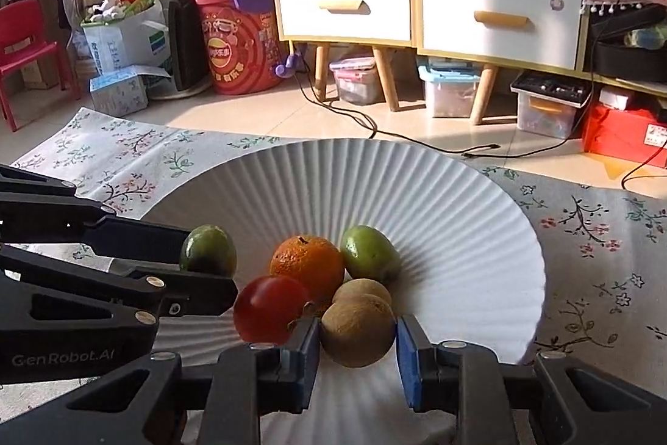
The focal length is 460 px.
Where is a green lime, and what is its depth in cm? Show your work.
Position in the image: (207, 249)
Endpoints: (182, 245), (236, 253)
Size in the image = sqrt((236 - 182)^2 + (253 - 245)^2) = 55 px
Physical size ≈ 2.4 cm
Distance = focal length * physical size / size in the image = 460 * 2.4 / 55 = 20.1 cm
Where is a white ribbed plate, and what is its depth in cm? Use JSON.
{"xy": [458, 209], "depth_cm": 23.7}
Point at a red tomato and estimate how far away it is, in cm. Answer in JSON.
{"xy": [269, 307], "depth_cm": 18.3}
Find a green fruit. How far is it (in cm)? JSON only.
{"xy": [369, 252], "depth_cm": 21.8}
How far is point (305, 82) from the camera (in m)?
1.346
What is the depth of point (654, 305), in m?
0.201
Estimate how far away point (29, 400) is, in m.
0.181
